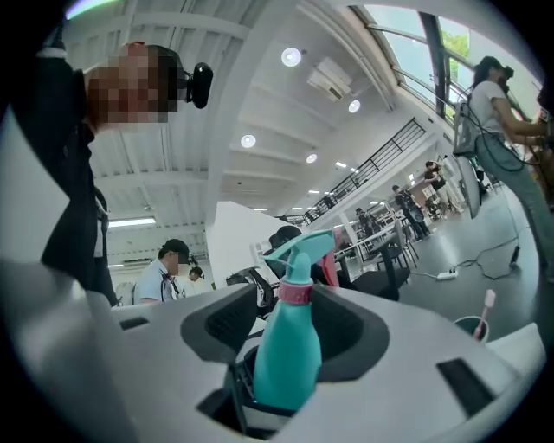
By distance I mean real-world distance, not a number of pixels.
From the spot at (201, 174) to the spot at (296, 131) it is 4.78 metres.
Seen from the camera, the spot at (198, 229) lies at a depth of 3.19 metres.
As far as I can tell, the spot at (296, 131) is 4.97 metres from the camera.
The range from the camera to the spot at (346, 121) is 4.85 metres.
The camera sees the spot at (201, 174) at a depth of 1.82 metres.
